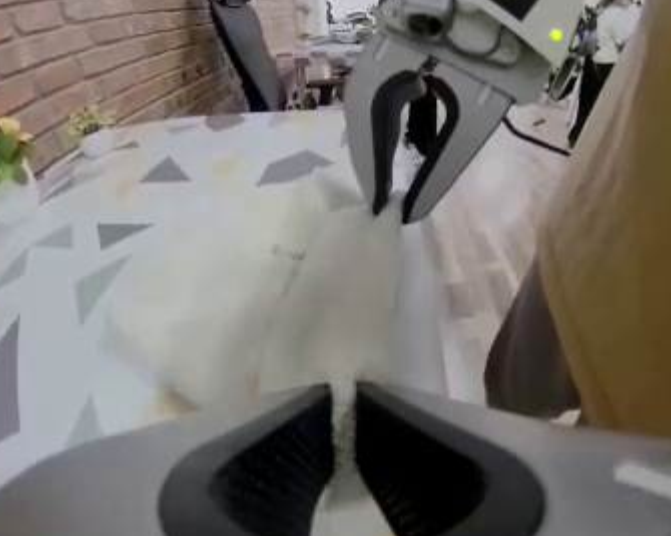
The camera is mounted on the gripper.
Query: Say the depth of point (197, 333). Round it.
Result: ~18 cm
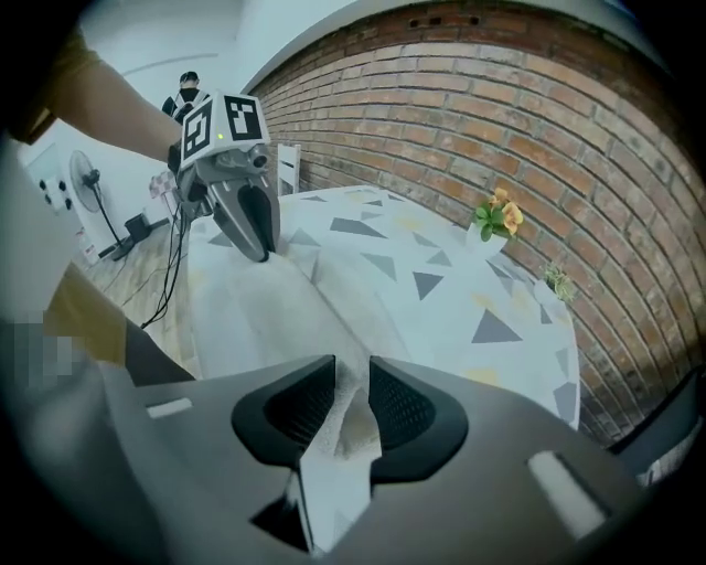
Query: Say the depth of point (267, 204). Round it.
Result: ~20 cm
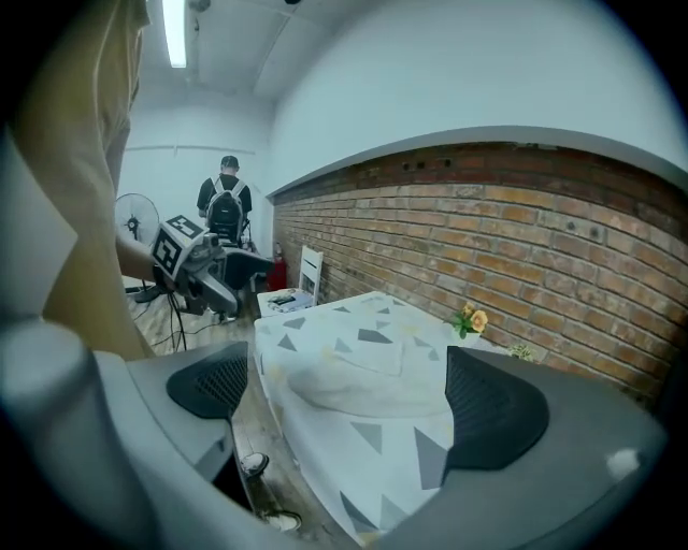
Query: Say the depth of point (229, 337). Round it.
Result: ~121 cm
